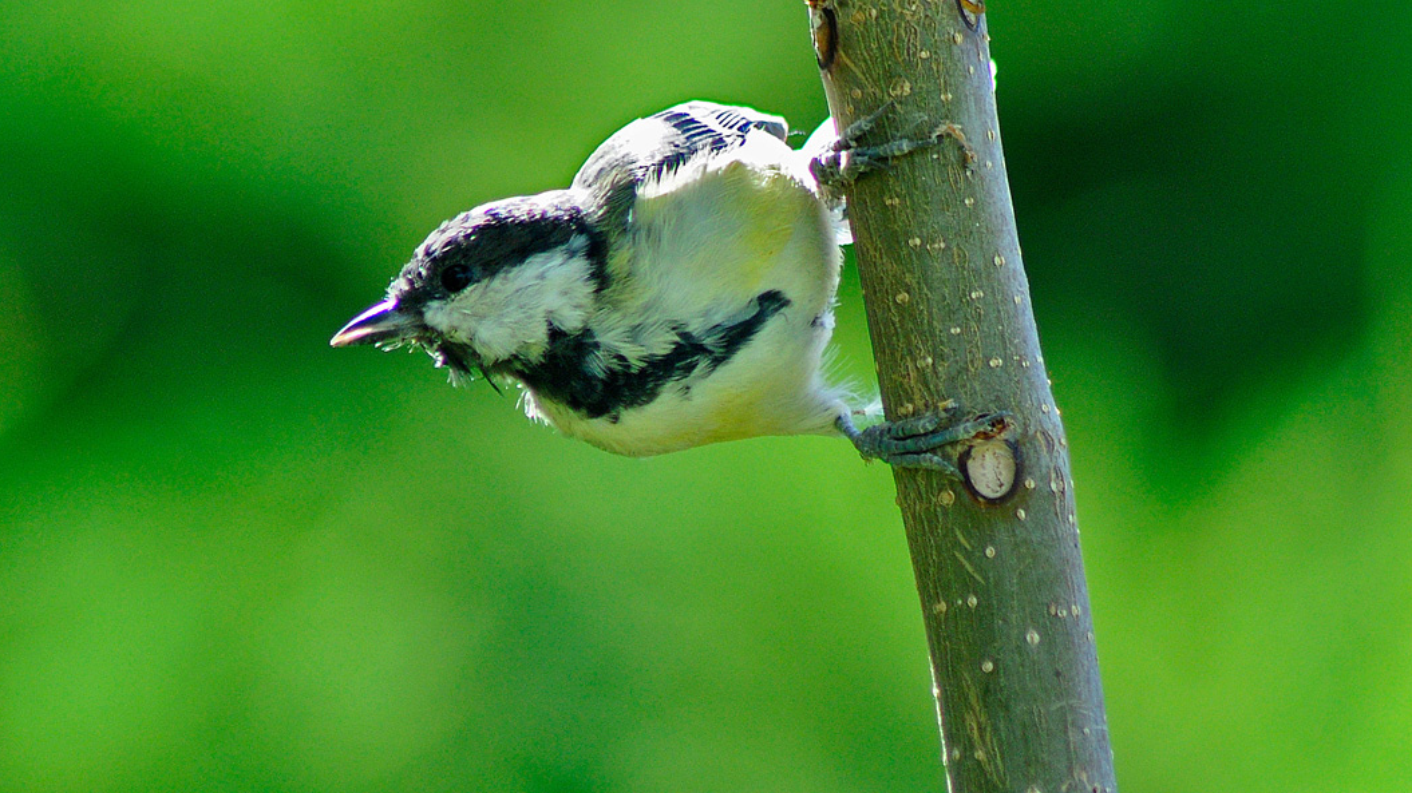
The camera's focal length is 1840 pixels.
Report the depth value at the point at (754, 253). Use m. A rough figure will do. The camera is 0.25 m from the point at (754, 253).
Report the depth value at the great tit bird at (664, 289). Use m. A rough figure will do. The camera is 0.25 m from the great tit bird at (664, 289).
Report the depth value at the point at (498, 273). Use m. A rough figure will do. The camera is 0.25 m from the point at (498, 273).
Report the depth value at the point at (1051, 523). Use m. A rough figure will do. The camera is 0.21 m from the point at (1051, 523).
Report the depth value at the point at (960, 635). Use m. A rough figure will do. The camera is 0.21 m from the point at (960, 635).
